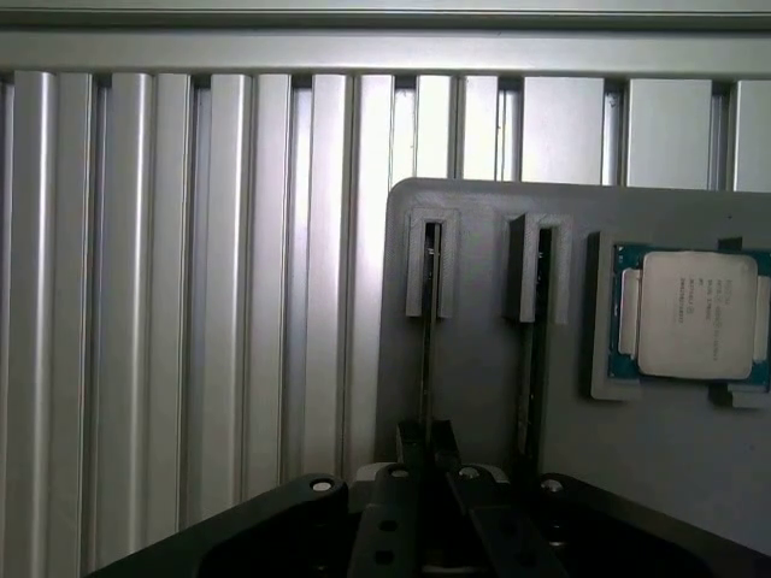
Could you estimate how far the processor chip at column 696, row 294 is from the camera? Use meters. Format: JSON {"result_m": 0.155}
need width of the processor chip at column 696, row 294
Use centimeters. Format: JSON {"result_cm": 3.8}
